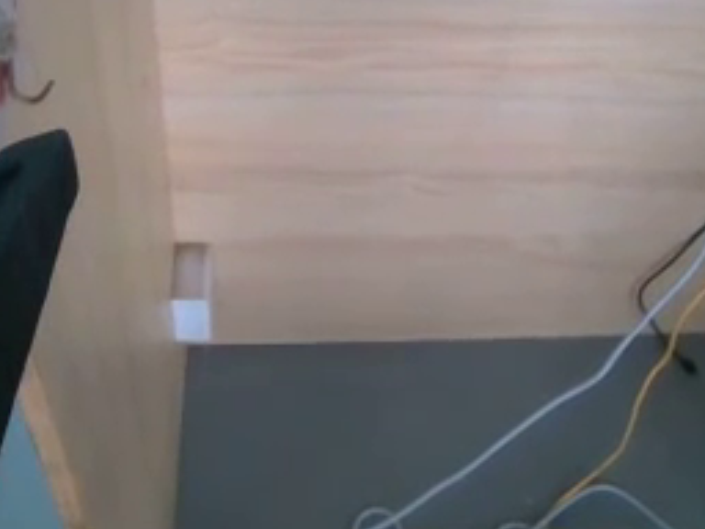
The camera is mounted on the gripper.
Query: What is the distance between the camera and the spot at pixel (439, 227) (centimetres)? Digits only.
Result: 104.2
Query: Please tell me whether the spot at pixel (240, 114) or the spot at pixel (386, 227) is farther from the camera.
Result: spot at pixel (386, 227)
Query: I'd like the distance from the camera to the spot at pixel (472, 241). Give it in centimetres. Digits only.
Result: 106.9
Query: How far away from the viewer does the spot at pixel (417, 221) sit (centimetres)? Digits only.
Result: 103.3
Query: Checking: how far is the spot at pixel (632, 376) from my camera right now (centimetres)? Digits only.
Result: 119.8
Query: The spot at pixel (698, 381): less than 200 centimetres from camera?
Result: Yes.
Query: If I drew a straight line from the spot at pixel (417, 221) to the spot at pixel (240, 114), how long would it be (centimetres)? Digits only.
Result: 24.9
